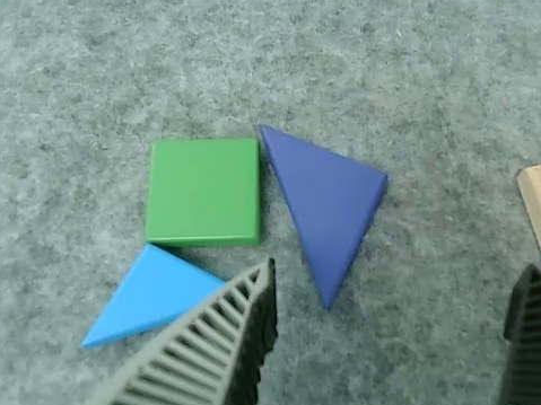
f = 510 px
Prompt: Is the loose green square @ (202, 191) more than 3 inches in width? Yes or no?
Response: no

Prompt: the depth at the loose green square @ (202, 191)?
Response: 6.3 inches

